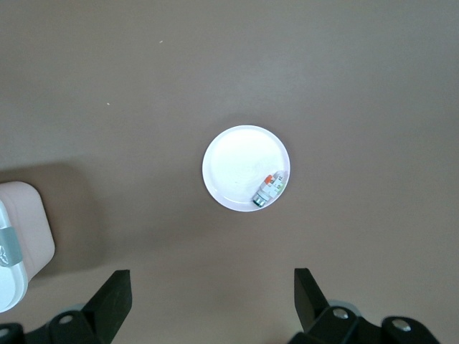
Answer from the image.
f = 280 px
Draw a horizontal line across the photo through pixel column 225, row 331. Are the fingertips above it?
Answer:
Yes.
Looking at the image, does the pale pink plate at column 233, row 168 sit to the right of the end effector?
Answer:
yes
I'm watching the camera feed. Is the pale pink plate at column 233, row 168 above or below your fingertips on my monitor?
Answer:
The pale pink plate at column 233, row 168 appears above the fingertips in the camera image.
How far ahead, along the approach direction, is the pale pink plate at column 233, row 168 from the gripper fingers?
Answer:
43.7 cm ahead.
